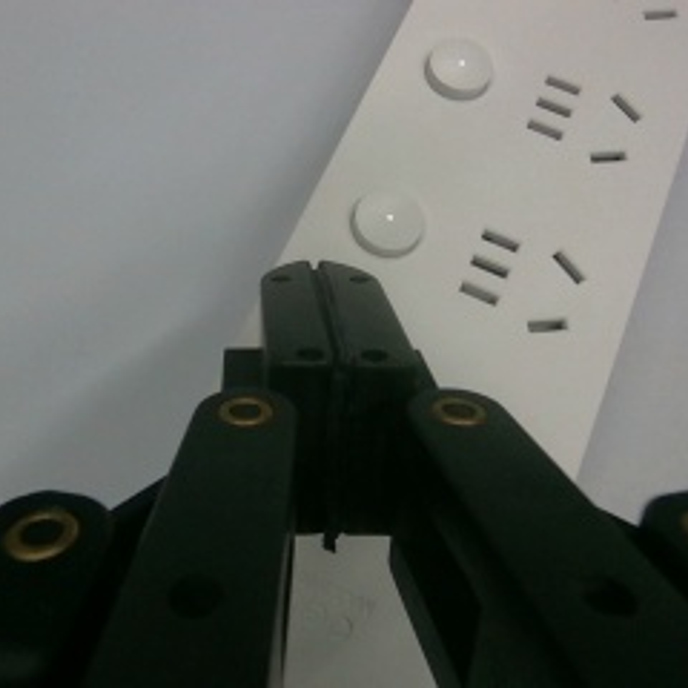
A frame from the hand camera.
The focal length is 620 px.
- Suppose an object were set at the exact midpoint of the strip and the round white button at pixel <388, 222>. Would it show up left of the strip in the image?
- Yes.
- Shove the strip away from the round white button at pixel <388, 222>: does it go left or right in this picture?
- Right.
